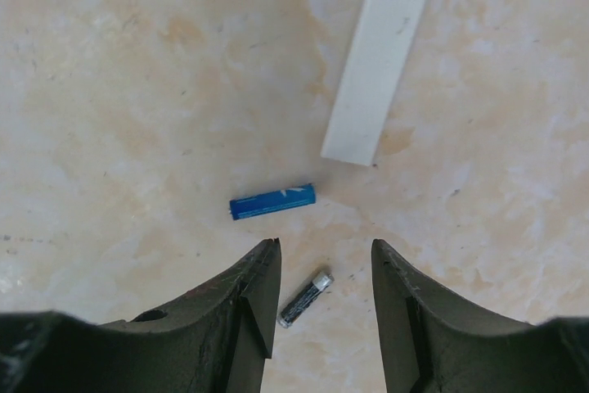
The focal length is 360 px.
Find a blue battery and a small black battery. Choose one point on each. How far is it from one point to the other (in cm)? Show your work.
Blue battery: at (272, 201), depth ≈ 18.1 cm
Small black battery: at (305, 299), depth ≈ 20.8 cm
Gap across the image ≈ 6.0 cm
Depth gap = 20.8 - 18.1 = 2.7 cm
Total distance = √(gap across the image² + depth gap²) = √(6.0² + 2.7²) = 6.6 cm
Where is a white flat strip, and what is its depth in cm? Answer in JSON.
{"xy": [370, 82], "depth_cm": 17.0}
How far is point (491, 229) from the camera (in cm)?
24.2
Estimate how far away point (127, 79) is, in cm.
14.2
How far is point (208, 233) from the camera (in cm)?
18.1
